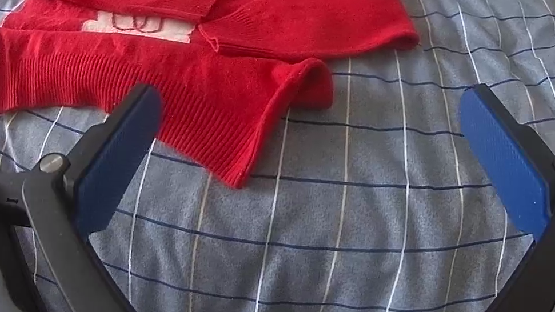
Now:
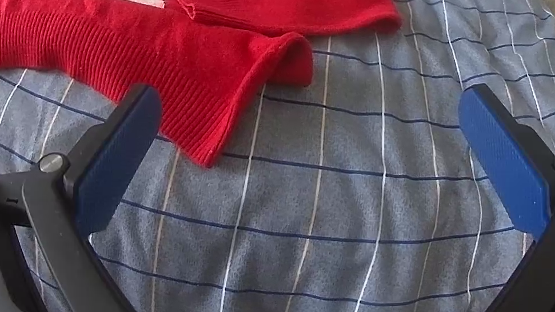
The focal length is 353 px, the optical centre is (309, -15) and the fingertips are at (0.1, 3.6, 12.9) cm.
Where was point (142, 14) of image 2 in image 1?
[169, 50]
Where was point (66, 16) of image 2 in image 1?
[96, 57]
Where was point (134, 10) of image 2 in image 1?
[161, 47]
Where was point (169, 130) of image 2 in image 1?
[200, 156]
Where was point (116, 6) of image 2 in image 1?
[144, 44]
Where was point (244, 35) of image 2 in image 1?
[266, 63]
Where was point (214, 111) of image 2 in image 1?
[241, 136]
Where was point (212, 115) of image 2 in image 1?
[240, 141]
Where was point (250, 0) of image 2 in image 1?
[270, 30]
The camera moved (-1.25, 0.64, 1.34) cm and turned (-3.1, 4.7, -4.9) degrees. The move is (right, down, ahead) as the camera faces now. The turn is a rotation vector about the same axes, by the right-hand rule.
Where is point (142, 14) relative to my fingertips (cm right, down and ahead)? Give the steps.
In image 1: (169, 50)
Lens distortion: too large to triangulate
Depth by eye ≈ 25.3 cm
Right of the camera ≈ -13.0 cm
Down from the camera ≈ 2.2 cm
Offset = (right, down, depth) − fingertips = (-13.0, 2.2, 25.3) − (0.1, 3.6, 12.9) = (-13.1, -1.4, 12.4) cm
Between the fingers? no
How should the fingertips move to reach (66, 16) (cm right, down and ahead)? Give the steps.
In image 1: (96, 57)
Lens distortion: too large to triangulate
Depth by eye ≈ 23.1 cm
Right of the camera ≈ -19.3 cm
Down from the camera ≈ 2.5 cm
Offset = (right, down, depth) − fingertips = (-19.3, 2.5, 23.1) − (0.1, 3.6, 12.9) = (-19.4, -1.1, 10.2) cm
Between the fingers? no
